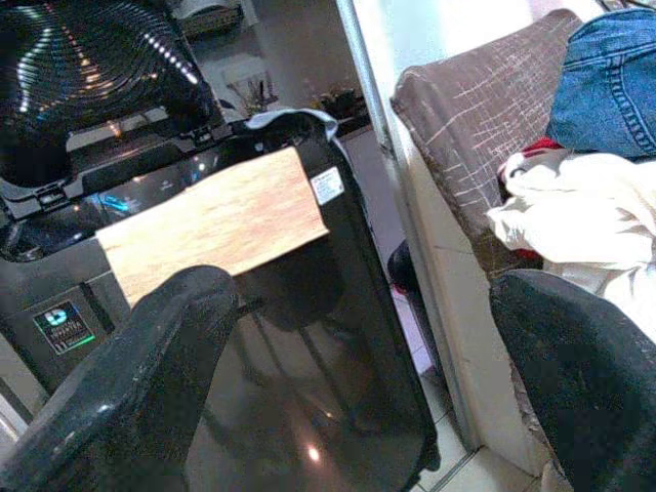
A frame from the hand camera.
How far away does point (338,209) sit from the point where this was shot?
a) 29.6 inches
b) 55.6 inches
a
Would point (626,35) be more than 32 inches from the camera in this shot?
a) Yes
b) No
b
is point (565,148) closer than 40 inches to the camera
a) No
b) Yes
b
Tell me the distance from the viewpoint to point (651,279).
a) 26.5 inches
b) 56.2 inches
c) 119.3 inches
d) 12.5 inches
d
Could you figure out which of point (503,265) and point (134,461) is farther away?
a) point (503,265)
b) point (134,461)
a
